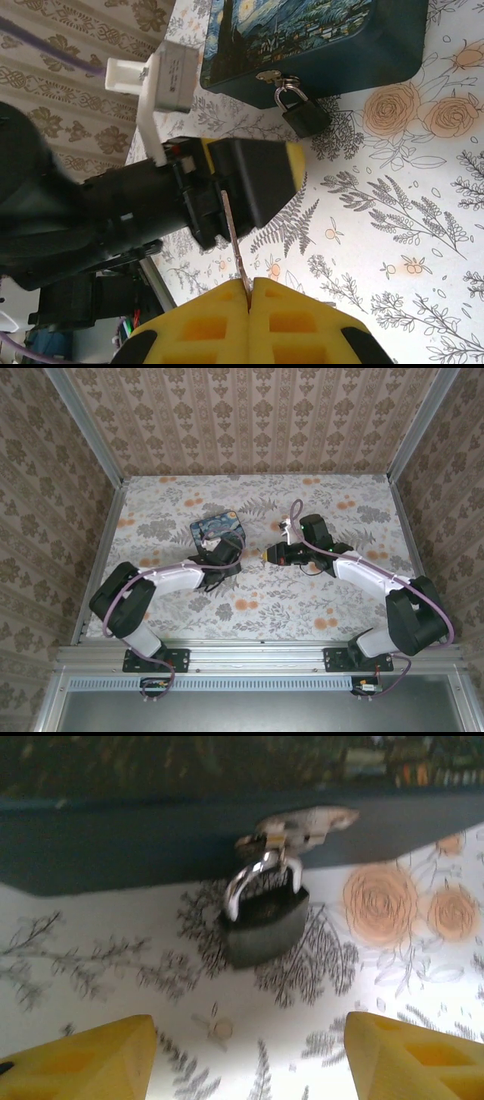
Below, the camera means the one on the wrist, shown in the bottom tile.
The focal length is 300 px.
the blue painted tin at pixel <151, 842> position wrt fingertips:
left 2.1 cm, up 5.9 cm, back 0.7 cm
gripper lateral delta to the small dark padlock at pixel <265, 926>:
right 0.5 cm
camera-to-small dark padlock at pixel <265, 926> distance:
9.3 cm
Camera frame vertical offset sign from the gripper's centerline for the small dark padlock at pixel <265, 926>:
up
